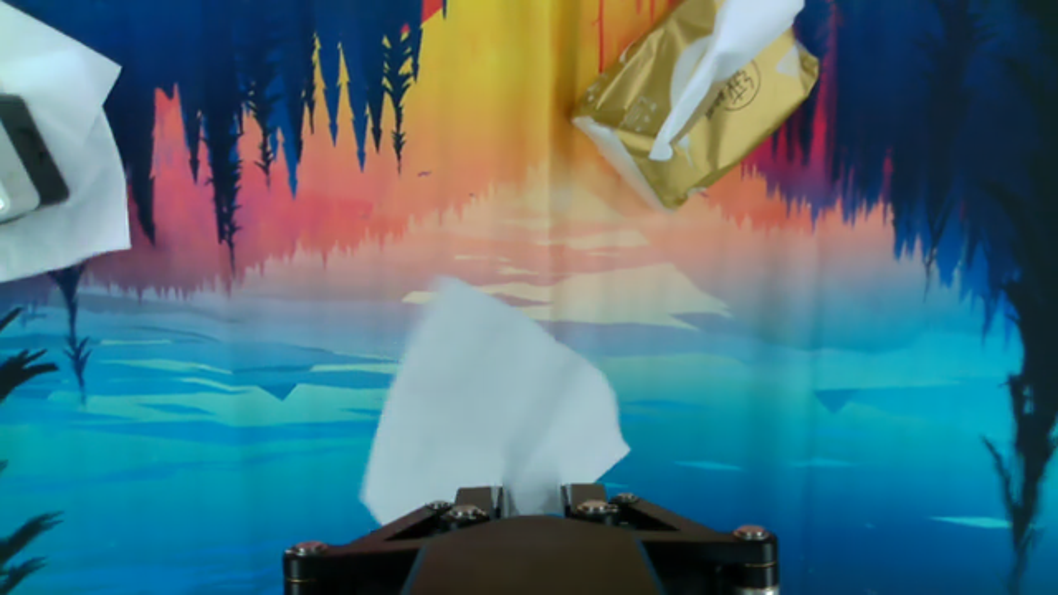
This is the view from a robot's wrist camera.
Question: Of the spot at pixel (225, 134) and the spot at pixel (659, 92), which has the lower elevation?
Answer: the spot at pixel (225, 134)

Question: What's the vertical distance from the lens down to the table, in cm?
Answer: 50.5 cm

